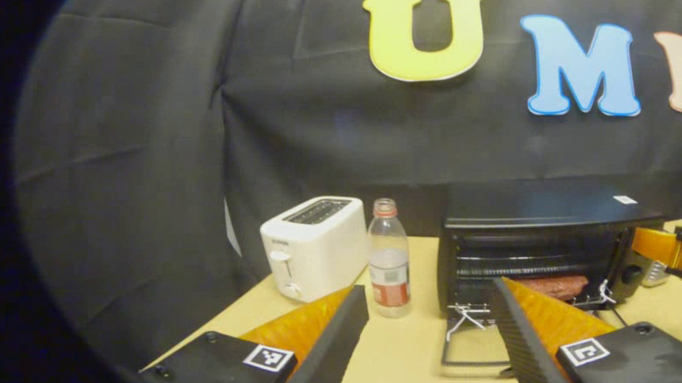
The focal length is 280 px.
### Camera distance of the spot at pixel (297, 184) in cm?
~84.0 centimetres

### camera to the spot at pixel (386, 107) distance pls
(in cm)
~67.0 centimetres

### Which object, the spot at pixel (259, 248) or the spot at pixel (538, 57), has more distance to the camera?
the spot at pixel (259, 248)

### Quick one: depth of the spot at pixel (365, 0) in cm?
~62.7 centimetres

